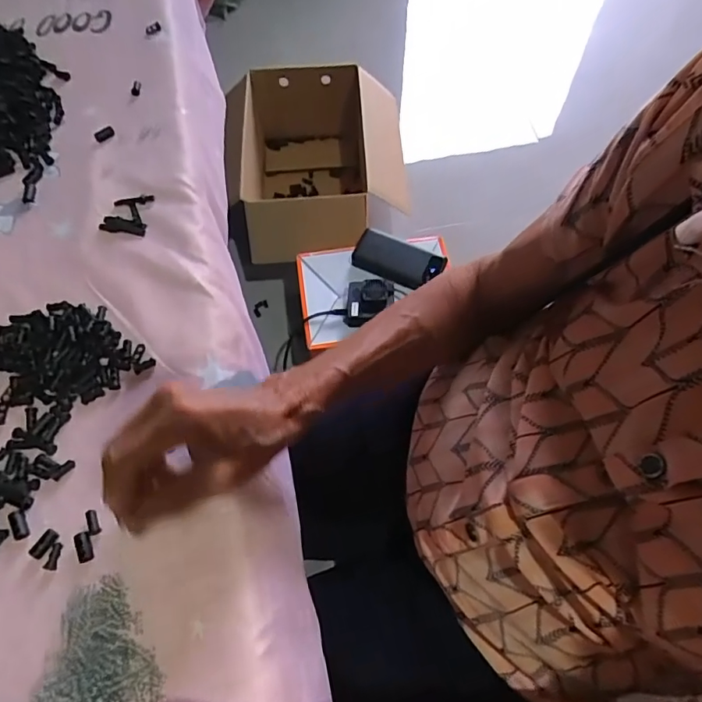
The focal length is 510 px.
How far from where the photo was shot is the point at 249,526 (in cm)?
34.9

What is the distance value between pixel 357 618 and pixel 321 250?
2.070 feet

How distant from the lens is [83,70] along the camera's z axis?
540mm

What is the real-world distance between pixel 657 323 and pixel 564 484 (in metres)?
0.115

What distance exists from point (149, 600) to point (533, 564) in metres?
0.250

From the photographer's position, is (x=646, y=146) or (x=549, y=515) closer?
(x=646, y=146)

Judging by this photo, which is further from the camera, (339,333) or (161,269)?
(339,333)

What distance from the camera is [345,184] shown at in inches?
49.54

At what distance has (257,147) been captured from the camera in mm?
1241

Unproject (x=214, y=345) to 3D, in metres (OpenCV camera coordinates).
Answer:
(-0.110, -0.005, 0.410)

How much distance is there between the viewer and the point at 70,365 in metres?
0.392

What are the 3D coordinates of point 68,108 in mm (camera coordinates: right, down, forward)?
(-285, -245, 511)

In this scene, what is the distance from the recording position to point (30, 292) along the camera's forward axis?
0.419m

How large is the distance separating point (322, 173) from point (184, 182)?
2.622 feet

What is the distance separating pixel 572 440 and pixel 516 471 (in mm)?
42

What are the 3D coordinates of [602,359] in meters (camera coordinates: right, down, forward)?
(0.150, 0.005, 0.302)

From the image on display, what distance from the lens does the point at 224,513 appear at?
0.347 metres

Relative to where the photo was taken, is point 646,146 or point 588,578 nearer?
point 646,146

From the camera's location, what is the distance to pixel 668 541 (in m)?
0.268

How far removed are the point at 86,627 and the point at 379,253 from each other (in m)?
0.708

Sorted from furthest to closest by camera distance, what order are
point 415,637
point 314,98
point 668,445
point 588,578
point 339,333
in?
1. point 314,98
2. point 339,333
3. point 415,637
4. point 588,578
5. point 668,445

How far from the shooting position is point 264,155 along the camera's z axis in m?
1.279

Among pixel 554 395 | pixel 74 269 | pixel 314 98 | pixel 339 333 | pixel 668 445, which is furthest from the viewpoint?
pixel 314 98
